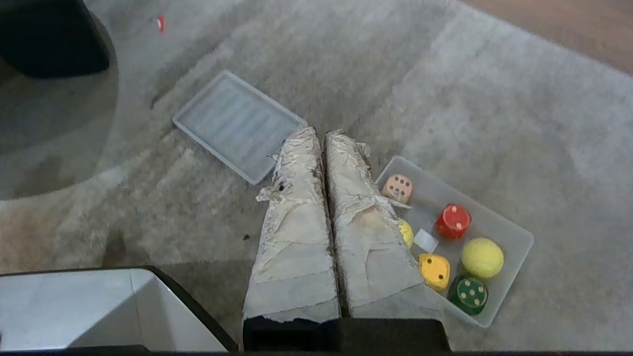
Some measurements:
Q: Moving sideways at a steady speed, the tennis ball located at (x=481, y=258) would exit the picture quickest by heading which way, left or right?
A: right
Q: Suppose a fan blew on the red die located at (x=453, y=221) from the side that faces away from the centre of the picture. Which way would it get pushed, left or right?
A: left
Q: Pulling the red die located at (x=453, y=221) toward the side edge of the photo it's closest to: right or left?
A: right
